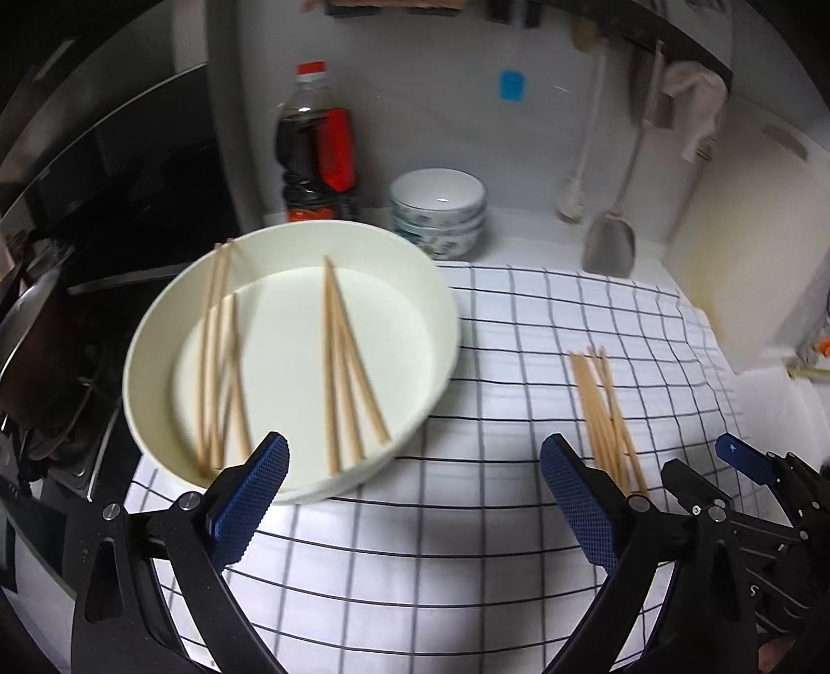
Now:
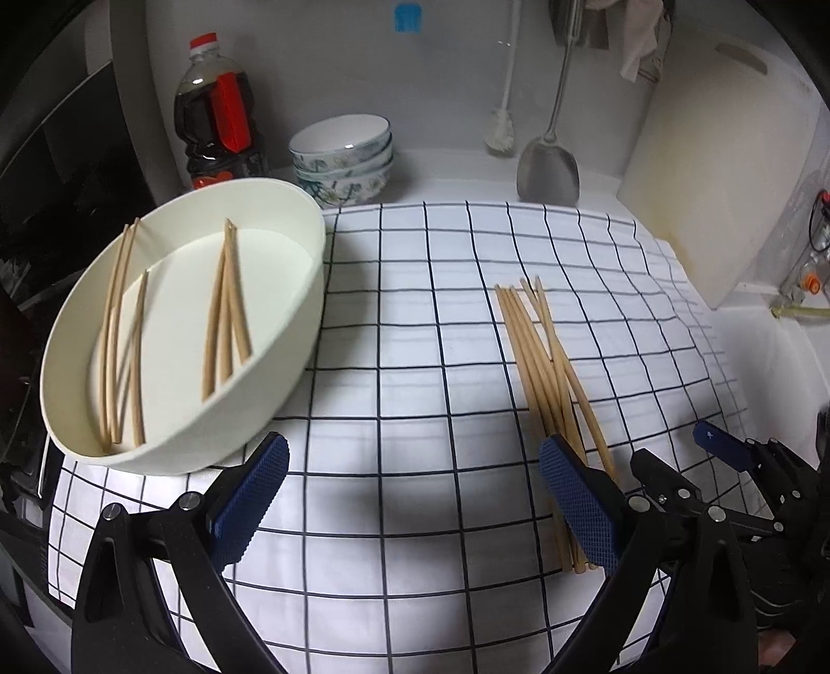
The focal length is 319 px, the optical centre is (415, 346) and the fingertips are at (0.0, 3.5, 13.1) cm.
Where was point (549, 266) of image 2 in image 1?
[610, 335]
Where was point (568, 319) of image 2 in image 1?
[624, 384]
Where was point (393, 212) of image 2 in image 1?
[483, 273]
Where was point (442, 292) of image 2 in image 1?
[527, 354]
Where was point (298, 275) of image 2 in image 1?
[405, 324]
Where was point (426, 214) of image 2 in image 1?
[512, 278]
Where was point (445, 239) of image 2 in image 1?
[528, 304]
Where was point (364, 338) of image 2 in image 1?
[466, 392]
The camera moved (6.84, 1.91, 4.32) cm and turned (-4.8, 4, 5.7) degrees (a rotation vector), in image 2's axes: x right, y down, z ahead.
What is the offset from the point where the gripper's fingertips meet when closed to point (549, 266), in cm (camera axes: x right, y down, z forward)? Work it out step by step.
Same point in image 1: (610, 335)
Lens distortion: too large to triangulate
Estimated depth ≈ 30.6 cm
Right of the camera ≈ 14.1 cm
Down from the camera ≈ -8.4 cm
From the fingertips = (right, down, depth) − fingertips = (14.1, -8.4, 30.6) − (0.0, 3.5, 13.1) = (14.1, -11.9, 17.5) cm
Between the fingers? no
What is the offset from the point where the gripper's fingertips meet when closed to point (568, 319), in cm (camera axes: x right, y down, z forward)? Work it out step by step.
Same point in image 1: (624, 384)
Lens distortion: too large to triangulate
Estimated depth ≈ 26.6 cm
Right of the camera ≈ 14.0 cm
Down from the camera ≈ -2.5 cm
From the fingertips = (right, down, depth) − fingertips = (14.0, -2.5, 26.6) − (0.0, 3.5, 13.1) = (14.0, -6.0, 13.5) cm
Between the fingers? no
